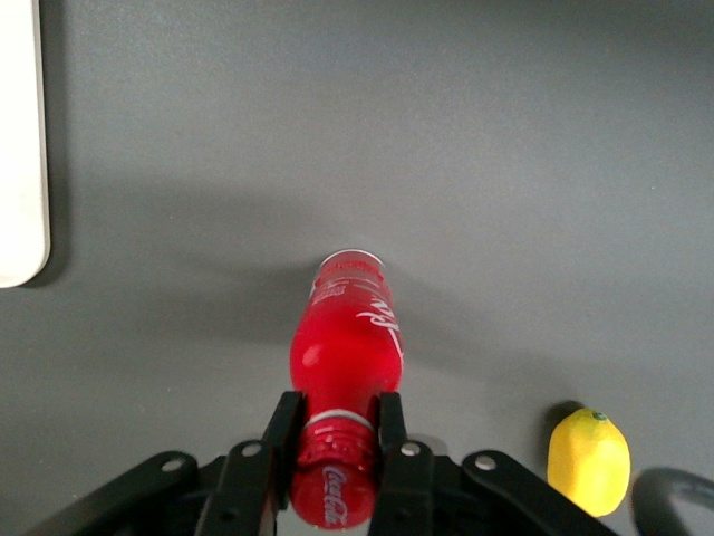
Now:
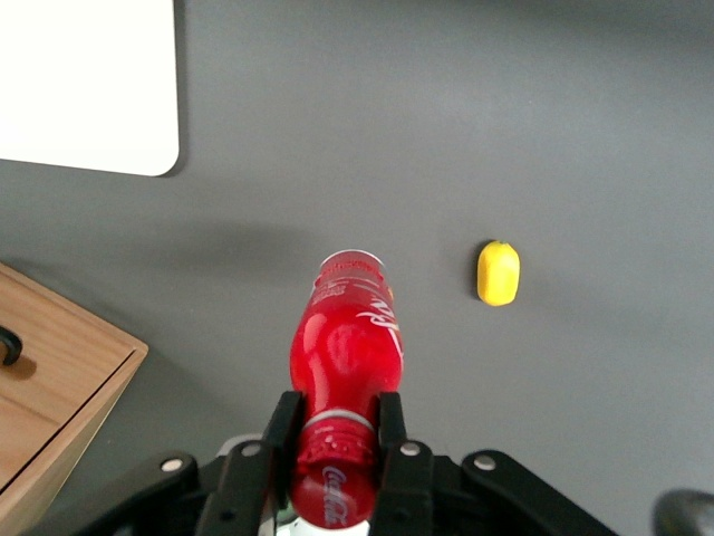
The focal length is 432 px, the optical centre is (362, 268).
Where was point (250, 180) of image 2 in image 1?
[176, 298]
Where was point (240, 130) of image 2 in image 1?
[159, 216]
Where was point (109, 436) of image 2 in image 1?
out of view
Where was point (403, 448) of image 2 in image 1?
on the gripper
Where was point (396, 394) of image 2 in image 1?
on the gripper
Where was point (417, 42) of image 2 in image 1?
[471, 84]
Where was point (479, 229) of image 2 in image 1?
[555, 388]
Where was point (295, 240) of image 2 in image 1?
[249, 395]
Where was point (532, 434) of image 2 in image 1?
out of view
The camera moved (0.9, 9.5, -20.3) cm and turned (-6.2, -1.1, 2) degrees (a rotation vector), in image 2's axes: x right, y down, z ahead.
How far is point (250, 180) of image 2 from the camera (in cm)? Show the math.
Match in image 1: (176, 298)
Lens distortion: small
With the camera's turn undone = (176, 298) rotated by (6.2, 1.1, -2) degrees = (187, 257)
Disparity in y = 257 - 180 = 77 px
Pixels from centre = 257 - 268 = -11 px
Depth = (focal length * move down - pixels from centre * move ahead) / disparity = (432 * 9.5 - (-11) * (-20.3)) / 77 = (4104 - 223.3) / 77 = 3880.7 / 77 = 50.4 cm
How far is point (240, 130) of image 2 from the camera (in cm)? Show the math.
Match in image 1: (159, 216)
Lens distortion: small
With the camera's turn undone = (159, 216) rotated by (6.2, 1.1, -2) degrees = (163, 176)
Disparity in x = 163 - 240 = -77 px
Pixels from centre = 163 - 362 = -199 px
Depth = (focal length * move right - pixels from centre * move ahead) / disparity = (432 * 0.9 - (-199) * (-20.3)) / (-77) = (388.8 - 4039.7) / (-77) = -3650.9 / (-77) = 47.4 cm
